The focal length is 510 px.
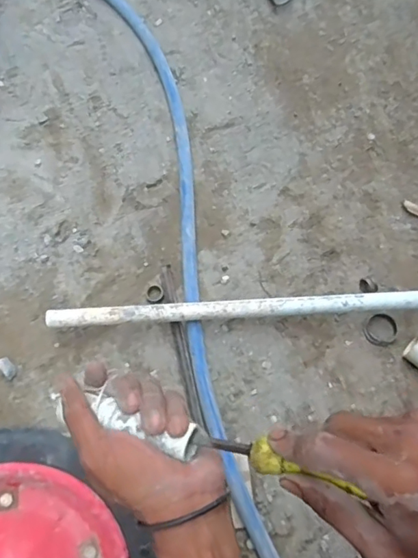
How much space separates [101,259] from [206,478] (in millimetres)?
362

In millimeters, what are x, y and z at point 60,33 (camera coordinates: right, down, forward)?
(-221, -366, 741)

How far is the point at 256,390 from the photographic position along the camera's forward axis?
0.590 m

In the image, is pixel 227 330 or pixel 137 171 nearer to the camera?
pixel 227 330

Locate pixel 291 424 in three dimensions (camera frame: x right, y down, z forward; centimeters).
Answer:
(9.0, 15.9, 58.2)

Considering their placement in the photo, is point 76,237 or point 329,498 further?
point 76,237

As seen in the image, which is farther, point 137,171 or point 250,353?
point 137,171

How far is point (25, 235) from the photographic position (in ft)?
2.110

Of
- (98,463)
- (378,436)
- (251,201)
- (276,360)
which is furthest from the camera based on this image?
(251,201)

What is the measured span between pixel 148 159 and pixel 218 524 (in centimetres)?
48.3

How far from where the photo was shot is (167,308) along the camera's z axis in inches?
22.82

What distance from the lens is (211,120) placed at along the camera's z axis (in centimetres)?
70.0

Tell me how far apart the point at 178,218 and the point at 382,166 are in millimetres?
274

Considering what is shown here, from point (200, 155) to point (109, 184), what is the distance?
0.127 meters

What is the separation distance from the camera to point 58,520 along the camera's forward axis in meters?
0.509

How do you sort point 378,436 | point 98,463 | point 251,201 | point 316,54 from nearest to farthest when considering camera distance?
point 378,436 < point 98,463 < point 251,201 < point 316,54

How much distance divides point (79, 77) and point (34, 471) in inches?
20.70

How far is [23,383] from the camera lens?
1.940 ft

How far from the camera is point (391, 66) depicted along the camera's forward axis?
732 mm

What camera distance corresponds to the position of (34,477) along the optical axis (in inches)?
19.85

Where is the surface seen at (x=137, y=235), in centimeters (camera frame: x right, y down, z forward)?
(-9.2, -5.6, 65.4)

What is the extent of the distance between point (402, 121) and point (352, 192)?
12.9 centimetres

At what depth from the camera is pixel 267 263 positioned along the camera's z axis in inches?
25.04
